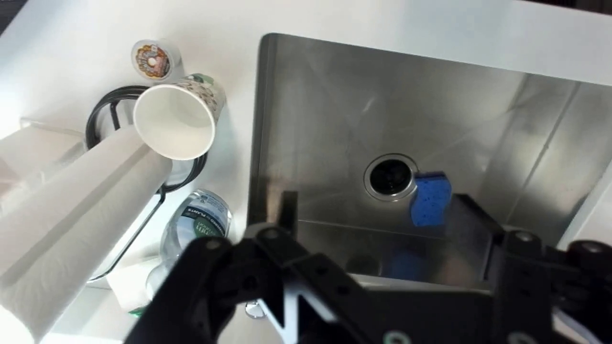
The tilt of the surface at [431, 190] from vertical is 86°.
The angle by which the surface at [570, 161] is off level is 71°.
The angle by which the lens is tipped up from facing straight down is 29°.
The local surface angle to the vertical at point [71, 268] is 2°.
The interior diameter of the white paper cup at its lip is 8.2 cm.
